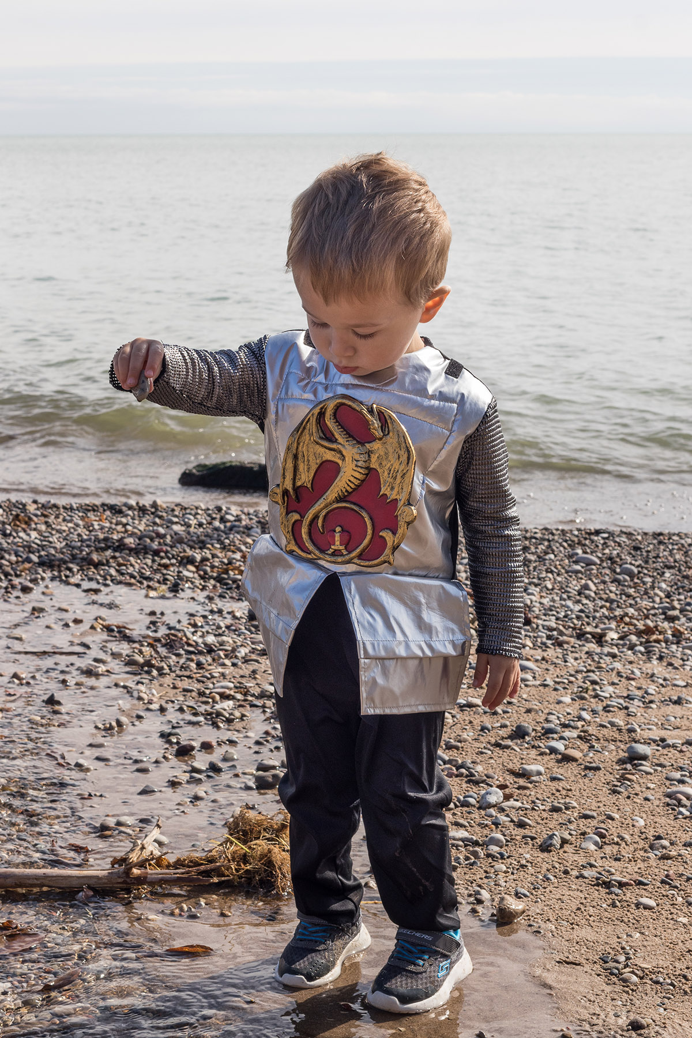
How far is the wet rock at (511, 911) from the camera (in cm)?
306.8
